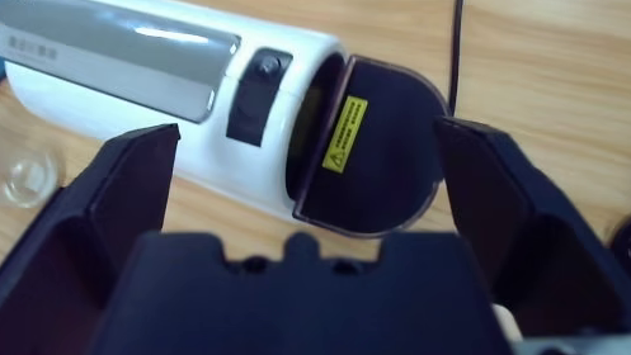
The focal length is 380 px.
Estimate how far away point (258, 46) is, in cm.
18.5
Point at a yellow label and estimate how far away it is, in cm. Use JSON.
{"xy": [344, 136], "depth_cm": 21.9}
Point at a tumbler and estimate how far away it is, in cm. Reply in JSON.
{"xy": [24, 179], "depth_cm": 47.2}
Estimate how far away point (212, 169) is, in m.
0.20
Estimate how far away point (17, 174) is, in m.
0.48
